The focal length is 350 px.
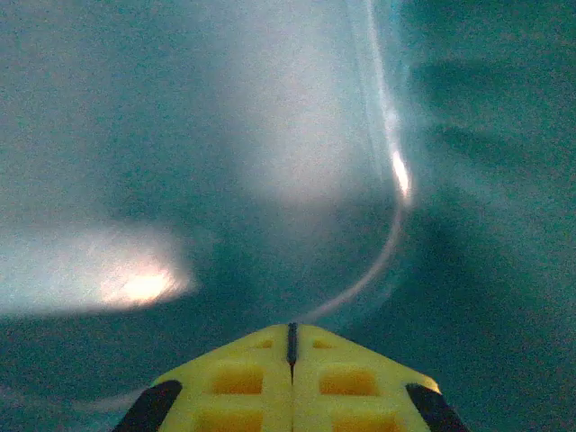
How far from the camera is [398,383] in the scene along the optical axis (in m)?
0.061

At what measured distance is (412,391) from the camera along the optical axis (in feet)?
0.194

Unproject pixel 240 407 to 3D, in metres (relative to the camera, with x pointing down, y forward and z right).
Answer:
(0.031, 0.056, -0.008)

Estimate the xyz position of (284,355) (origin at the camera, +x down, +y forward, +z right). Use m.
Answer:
(0.029, 0.071, -0.001)

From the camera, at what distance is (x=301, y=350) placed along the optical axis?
7.3 centimetres

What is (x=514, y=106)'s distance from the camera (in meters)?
0.105

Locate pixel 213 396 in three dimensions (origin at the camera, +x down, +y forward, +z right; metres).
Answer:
(0.030, 0.057, -0.012)

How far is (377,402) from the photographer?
0.056 meters

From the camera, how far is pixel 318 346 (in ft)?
0.257

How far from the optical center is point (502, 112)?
0.350 ft

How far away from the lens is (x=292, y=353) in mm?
73

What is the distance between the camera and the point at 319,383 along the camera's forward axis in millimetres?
64
